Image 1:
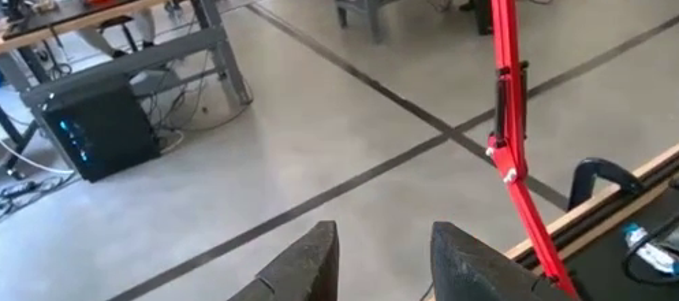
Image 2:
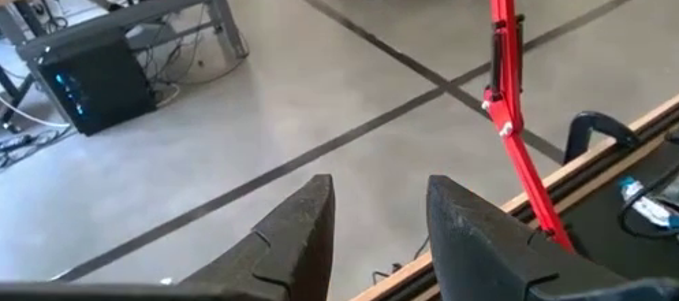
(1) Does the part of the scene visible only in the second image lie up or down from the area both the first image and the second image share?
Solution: Down.
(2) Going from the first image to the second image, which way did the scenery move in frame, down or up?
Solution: Up.
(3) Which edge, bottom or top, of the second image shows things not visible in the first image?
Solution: Bottom.
